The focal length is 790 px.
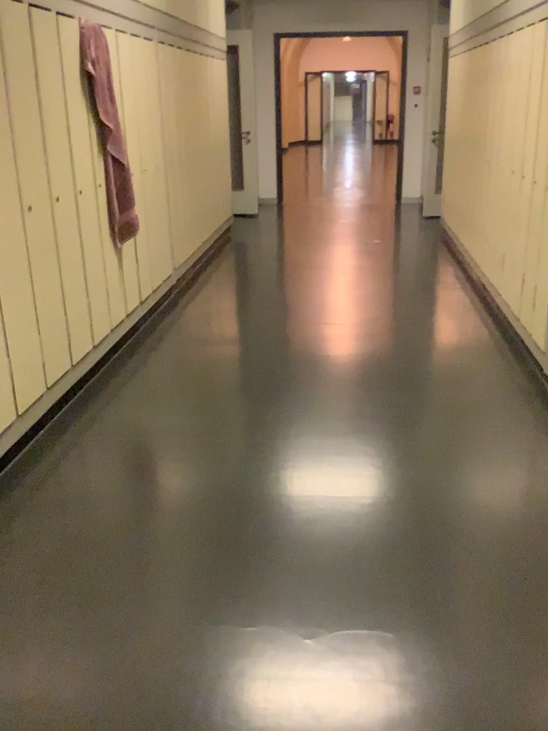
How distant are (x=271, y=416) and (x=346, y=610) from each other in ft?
5.03

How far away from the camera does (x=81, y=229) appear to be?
395 cm

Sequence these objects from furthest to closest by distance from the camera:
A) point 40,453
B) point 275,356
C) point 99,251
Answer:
point 275,356 > point 99,251 > point 40,453

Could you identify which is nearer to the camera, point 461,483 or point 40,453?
point 461,483

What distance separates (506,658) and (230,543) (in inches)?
38.6

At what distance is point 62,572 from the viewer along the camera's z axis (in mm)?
2480

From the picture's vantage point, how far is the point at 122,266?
4.68 meters

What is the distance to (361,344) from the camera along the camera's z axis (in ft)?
15.4

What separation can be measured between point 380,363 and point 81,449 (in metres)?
1.77

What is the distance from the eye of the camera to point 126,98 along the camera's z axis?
472cm

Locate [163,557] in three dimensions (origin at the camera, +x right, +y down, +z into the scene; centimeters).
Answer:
(-36, 63, 255)

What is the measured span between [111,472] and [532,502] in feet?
5.36

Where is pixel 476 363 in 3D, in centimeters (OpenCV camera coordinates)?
(113, -1, 434)

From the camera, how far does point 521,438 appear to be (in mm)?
3346

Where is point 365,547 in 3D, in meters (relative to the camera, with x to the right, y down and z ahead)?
(0.30, 0.60, 2.58)

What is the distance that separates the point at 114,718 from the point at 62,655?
30 centimetres

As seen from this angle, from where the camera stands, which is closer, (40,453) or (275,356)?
(40,453)

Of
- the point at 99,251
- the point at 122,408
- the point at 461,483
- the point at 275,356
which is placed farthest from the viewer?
the point at 275,356

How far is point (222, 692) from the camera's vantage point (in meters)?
1.94

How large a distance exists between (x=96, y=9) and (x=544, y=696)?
3.72m

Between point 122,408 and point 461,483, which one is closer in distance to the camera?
point 461,483

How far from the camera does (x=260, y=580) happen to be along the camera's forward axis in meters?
2.41

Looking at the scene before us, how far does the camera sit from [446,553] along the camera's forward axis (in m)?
2.52
